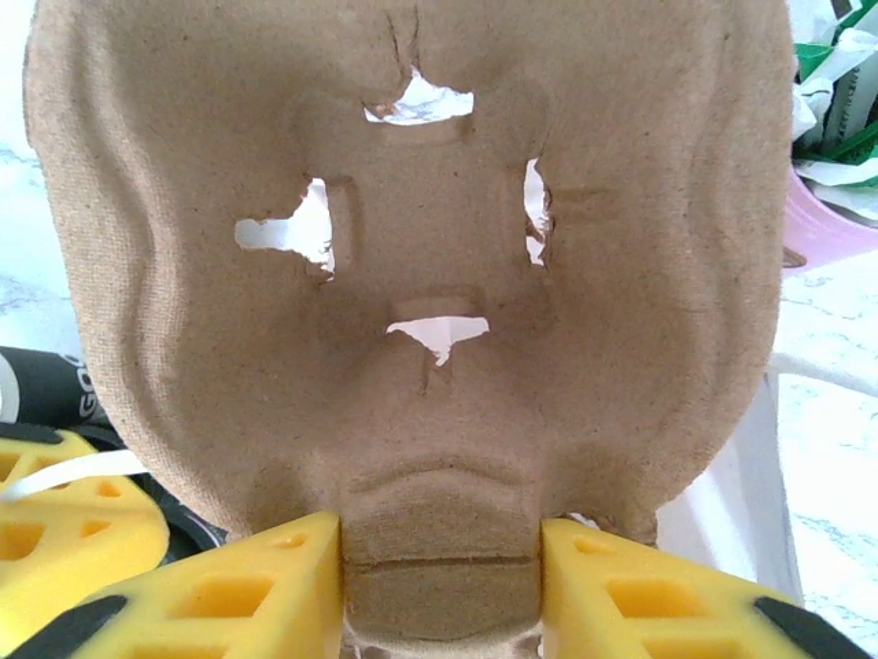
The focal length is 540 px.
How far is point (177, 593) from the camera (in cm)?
6.6
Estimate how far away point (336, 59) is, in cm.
9.2
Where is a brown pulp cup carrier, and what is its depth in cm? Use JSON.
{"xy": [412, 249], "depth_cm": 11.1}
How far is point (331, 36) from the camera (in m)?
0.087
